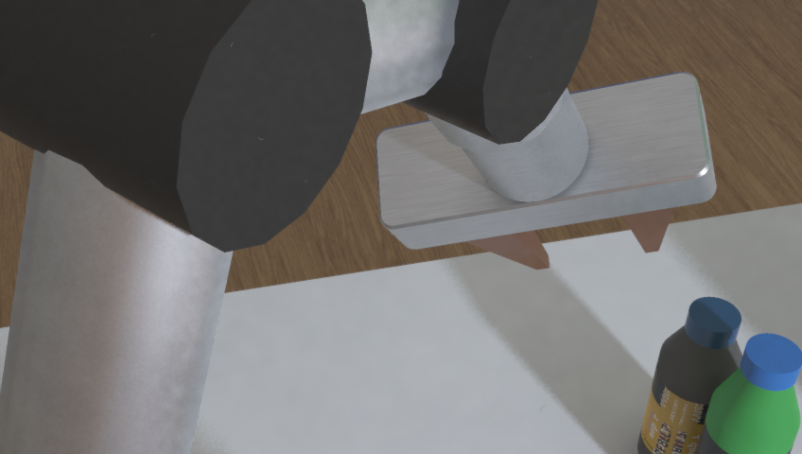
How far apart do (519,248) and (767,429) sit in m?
0.169

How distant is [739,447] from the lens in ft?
2.210

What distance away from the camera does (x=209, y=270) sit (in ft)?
1.050

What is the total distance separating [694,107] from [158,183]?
30.2cm

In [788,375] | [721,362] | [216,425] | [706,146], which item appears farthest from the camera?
[216,425]

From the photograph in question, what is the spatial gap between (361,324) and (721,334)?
0.870 ft

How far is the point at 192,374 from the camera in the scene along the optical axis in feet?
1.096

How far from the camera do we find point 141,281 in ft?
1.015

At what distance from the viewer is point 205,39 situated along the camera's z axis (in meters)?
0.267

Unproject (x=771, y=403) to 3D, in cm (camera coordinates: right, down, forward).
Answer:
(19.5, 9.3, 66.0)

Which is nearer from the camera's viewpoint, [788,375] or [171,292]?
[171,292]

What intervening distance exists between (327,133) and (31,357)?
3.78 inches

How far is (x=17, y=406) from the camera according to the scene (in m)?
0.331

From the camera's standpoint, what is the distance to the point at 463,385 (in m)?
0.830

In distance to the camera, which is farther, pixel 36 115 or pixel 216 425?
pixel 216 425

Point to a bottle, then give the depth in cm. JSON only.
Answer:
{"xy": [756, 402], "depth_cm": 66.1}

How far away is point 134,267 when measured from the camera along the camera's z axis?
30.7 cm

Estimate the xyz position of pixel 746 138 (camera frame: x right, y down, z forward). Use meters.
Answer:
(0.744, -0.190, 2.693)
